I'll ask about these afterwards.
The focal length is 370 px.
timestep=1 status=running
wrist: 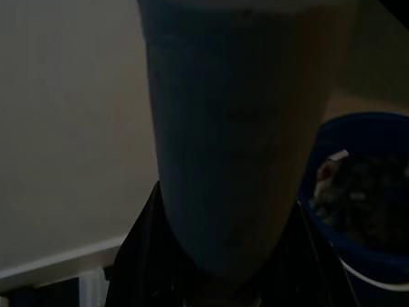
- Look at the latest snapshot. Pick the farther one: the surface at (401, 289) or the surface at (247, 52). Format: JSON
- {"answer": "surface at (401, 289)"}
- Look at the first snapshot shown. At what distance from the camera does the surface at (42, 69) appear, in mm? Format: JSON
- {"answer_mm": 377}
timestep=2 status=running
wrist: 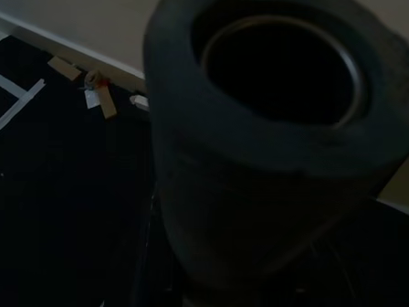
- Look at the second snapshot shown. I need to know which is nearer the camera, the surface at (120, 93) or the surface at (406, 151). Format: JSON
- {"answer": "surface at (406, 151)"}
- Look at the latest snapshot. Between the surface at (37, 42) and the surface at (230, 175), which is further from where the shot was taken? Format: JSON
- {"answer": "surface at (37, 42)"}
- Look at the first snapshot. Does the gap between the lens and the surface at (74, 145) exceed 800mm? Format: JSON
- {"answer": false}
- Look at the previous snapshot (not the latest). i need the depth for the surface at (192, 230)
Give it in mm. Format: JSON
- {"answer_mm": 67}
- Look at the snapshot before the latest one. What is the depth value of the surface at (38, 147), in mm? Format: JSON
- {"answer_mm": 461}
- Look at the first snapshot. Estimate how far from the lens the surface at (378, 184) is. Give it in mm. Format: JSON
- {"answer_mm": 588}
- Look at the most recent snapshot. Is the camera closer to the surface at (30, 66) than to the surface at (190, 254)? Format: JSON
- {"answer": false}
